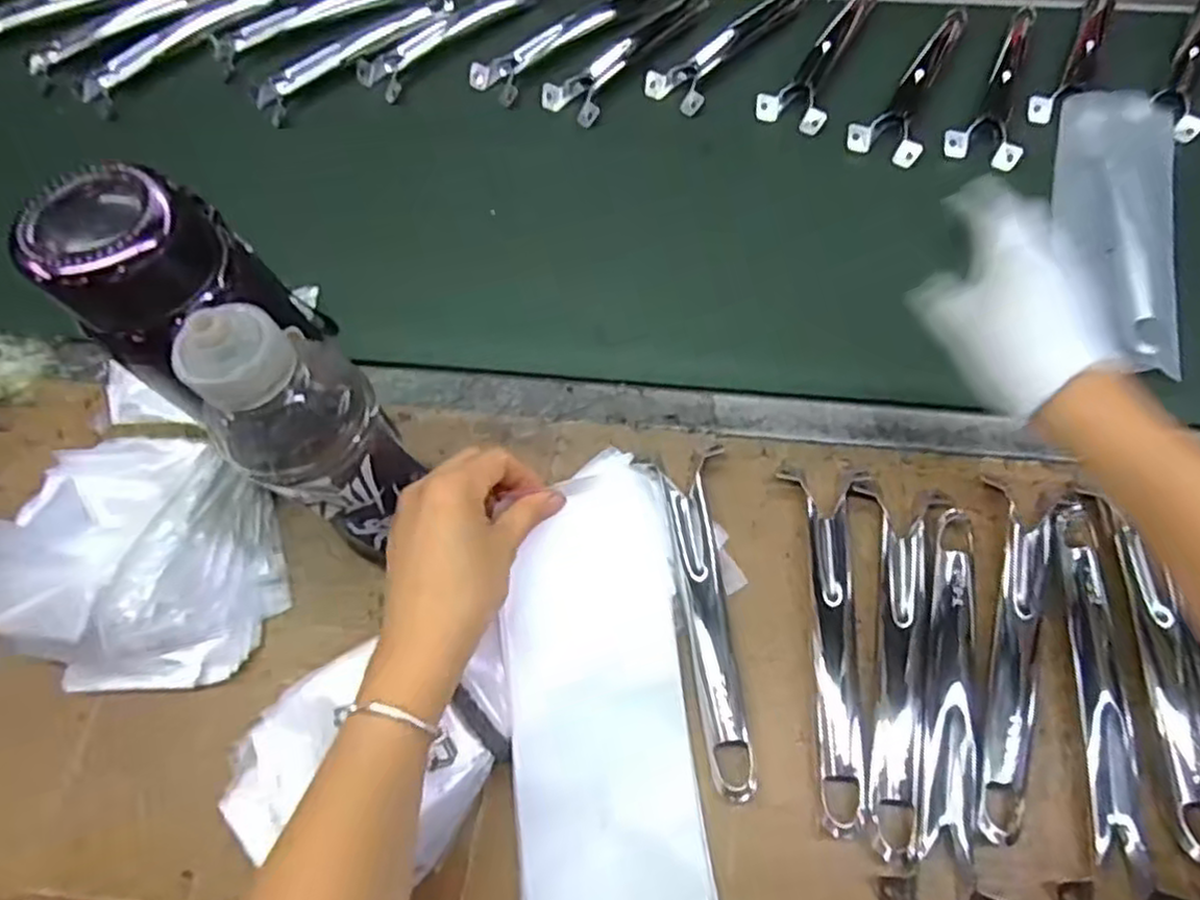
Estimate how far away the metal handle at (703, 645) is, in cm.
45.1
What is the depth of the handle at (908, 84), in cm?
68.5
